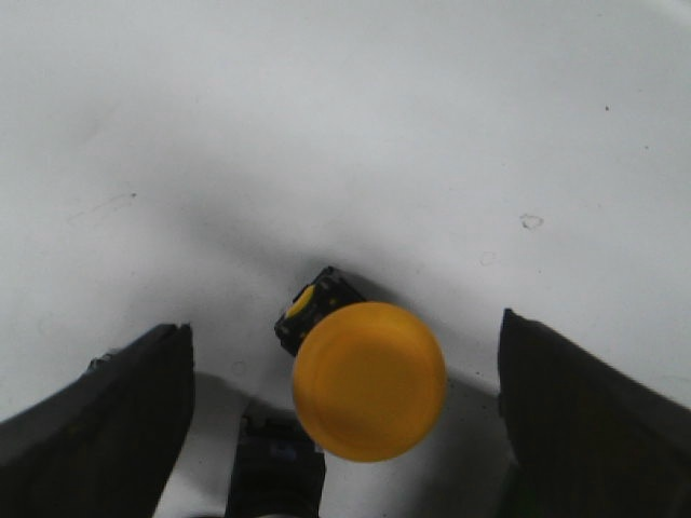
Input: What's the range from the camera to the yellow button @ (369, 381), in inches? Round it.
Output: Estimated at 5 in.
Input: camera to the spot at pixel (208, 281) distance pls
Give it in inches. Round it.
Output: Close to 8 in.
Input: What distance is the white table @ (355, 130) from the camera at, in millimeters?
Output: The white table @ (355, 130) sits about 204 mm away.
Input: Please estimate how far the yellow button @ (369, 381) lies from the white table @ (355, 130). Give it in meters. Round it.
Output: It comes to 0.11 m.
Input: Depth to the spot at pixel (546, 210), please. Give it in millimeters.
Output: 217 mm, roughly.
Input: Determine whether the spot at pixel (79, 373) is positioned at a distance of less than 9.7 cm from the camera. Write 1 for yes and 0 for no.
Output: 0
